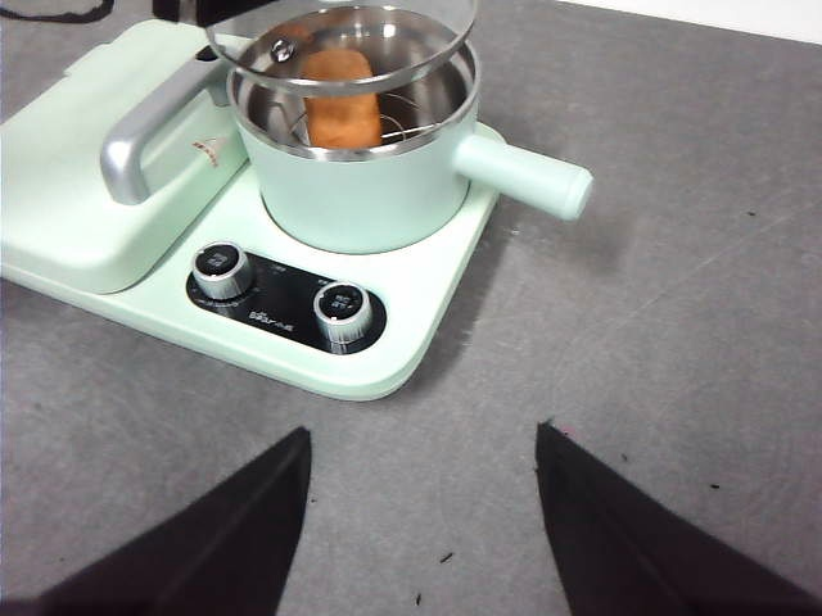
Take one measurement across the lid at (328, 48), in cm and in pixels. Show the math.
True size: about 14.2 cm
Edge pixels: (216, 48), (456, 48)
Size in pixels = 456 - 216 = 240 px
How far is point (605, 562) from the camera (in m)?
0.085
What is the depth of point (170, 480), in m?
0.357
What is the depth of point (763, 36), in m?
0.637
